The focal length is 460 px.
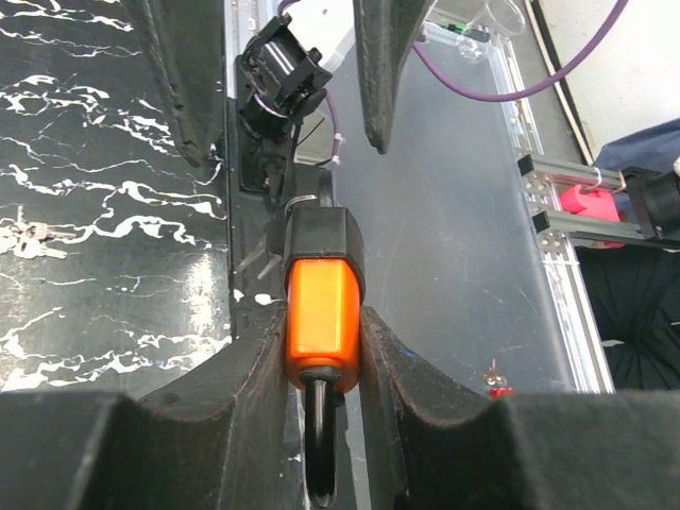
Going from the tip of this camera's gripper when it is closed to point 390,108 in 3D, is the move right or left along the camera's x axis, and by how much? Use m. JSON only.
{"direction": "right", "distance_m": 0.019}

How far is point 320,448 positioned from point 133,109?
0.510m

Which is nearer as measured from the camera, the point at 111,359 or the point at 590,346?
the point at 111,359

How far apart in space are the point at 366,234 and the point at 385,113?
474 mm

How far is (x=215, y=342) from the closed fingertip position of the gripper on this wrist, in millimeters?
343

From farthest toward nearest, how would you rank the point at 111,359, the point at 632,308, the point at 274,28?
the point at 632,308 > the point at 274,28 > the point at 111,359

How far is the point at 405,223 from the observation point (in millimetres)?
636

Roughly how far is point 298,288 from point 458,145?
2.267ft

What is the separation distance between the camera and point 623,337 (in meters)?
0.951

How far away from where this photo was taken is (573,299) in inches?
29.32

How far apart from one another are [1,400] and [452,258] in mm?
647

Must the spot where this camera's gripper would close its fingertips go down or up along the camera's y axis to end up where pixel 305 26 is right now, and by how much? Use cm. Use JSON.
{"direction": "up", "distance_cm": 24.3}

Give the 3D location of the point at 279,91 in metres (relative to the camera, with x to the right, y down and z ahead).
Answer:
(-0.061, -0.165, 0.464)

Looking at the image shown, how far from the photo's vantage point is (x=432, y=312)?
60.4cm

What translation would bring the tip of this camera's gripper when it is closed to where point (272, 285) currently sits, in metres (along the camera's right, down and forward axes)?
(-0.070, 0.015, 0.365)

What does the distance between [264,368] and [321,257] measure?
0.035m

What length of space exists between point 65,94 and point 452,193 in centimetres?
51.8

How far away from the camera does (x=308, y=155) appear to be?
0.598 m

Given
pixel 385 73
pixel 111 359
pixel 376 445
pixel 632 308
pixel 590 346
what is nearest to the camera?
pixel 376 445

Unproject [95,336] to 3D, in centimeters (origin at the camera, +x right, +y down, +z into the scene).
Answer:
(-22.5, 7.5, 41.4)

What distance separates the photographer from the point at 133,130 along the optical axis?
19.77 inches

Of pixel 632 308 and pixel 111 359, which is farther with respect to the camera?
pixel 632 308

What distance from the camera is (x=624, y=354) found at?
2.977 feet

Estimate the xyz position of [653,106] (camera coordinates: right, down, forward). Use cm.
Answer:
(141.4, -66.8, 208.5)

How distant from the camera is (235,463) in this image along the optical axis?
0.203ft

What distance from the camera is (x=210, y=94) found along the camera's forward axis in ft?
0.474

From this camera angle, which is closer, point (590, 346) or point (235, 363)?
point (235, 363)
